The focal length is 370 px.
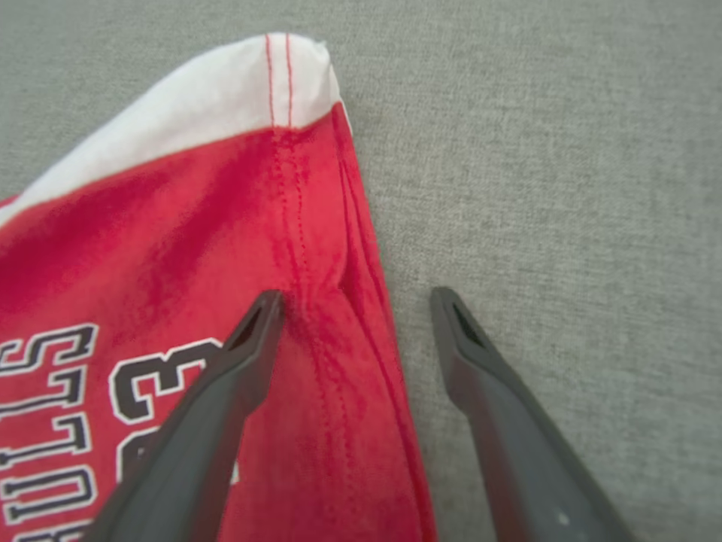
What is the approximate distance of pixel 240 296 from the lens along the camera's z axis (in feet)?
0.341

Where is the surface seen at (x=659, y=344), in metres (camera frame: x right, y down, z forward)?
(0.072, 0.018, 0.091)

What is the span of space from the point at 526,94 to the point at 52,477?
0.175 m

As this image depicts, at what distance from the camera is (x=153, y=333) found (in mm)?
101

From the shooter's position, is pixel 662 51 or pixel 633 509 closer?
pixel 633 509

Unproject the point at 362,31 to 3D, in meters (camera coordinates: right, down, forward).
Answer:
(0.001, -0.095, 0.146)

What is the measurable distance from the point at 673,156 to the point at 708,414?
70mm

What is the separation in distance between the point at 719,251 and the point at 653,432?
0.165 feet

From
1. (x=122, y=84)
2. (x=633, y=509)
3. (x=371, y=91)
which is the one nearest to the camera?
(x=633, y=509)

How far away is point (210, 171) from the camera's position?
0.105m

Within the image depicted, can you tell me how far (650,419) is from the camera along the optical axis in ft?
0.284

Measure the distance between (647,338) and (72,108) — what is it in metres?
0.224

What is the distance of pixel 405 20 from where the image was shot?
0.477ft

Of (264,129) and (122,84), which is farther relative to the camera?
(122,84)

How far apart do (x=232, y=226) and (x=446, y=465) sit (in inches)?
3.38

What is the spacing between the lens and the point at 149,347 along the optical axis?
0.326ft

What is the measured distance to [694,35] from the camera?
0.124 meters

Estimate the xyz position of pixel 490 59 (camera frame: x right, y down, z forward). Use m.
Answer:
(0.045, -0.074, 0.131)

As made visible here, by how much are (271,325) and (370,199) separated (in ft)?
0.162

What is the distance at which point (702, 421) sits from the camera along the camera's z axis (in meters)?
0.085

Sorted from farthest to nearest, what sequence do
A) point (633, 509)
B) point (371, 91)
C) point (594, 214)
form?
point (371, 91)
point (594, 214)
point (633, 509)

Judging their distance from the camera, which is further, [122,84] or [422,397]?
[122,84]

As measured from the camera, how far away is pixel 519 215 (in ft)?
0.352
